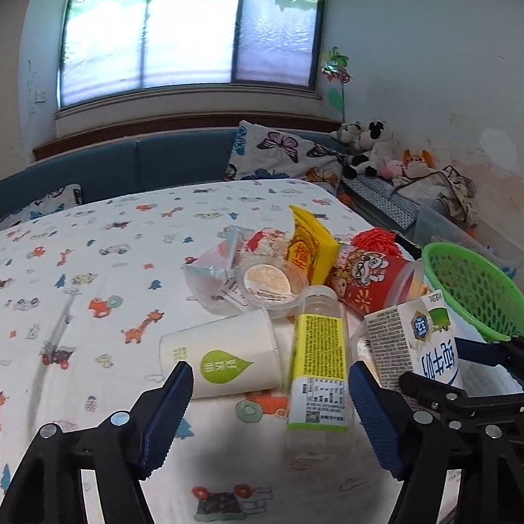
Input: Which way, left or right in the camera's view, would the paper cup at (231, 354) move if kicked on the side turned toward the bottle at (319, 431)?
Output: Left.
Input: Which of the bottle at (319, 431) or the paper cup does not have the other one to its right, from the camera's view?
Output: The bottle.
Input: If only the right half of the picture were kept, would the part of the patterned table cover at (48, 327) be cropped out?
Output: Yes.
